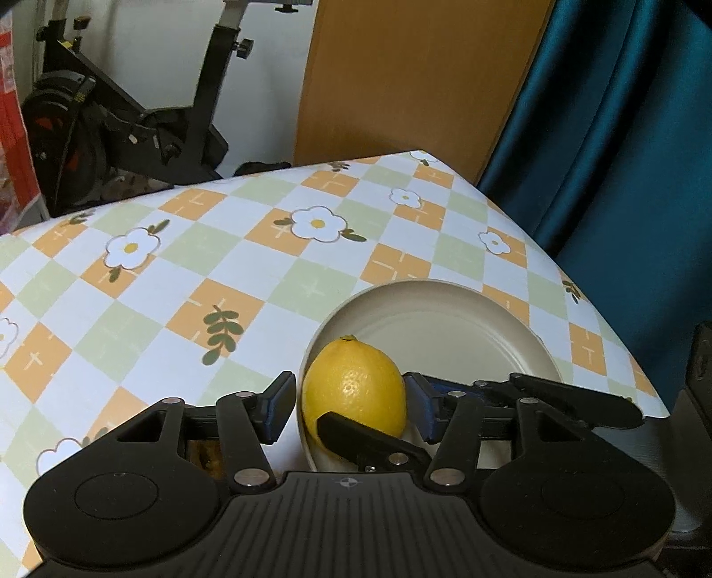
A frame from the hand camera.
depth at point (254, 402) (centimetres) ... 9.9
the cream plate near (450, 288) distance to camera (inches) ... 9.9
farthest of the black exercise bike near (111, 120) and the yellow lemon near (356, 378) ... black exercise bike
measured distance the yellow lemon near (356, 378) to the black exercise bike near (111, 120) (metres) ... 0.745
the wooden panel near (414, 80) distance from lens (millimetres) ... 391
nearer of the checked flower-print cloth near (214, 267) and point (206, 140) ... checked flower-print cloth near (214, 267)
